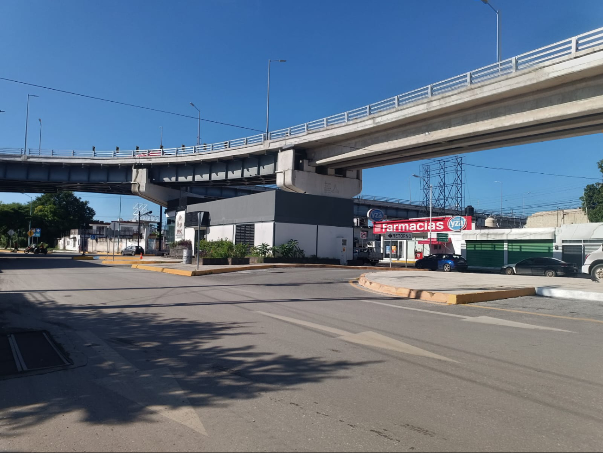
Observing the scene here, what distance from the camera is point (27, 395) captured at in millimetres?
4797

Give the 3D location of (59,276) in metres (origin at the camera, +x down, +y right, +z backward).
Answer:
(2.41, -11.76, -20.61)

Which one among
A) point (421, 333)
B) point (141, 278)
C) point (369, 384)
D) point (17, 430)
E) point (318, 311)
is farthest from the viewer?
point (141, 278)

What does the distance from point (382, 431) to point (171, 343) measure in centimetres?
439

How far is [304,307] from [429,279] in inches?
383

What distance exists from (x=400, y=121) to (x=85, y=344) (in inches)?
1059

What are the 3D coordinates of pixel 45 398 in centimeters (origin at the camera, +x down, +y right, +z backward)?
(190, -283, -470)

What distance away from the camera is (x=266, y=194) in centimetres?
3431

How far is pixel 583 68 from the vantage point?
19.6 metres

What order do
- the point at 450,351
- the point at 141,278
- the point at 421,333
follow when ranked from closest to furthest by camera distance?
the point at 450,351 < the point at 421,333 < the point at 141,278

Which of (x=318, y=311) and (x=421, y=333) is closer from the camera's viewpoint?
(x=421, y=333)

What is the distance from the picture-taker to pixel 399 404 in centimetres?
445

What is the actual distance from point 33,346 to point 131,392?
3.23 m

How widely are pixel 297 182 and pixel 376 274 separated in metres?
18.5

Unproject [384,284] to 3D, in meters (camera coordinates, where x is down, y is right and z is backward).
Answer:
(2.16, 3.11, -15.92)

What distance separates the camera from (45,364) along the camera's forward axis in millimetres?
5973

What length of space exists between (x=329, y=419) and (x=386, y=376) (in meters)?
1.55

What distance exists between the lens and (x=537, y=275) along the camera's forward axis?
86.6ft

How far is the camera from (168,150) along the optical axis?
49.5 m

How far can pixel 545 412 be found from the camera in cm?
427

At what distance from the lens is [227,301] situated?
12.2 metres

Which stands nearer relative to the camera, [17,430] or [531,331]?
[17,430]

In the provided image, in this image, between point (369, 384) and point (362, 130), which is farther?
point (362, 130)
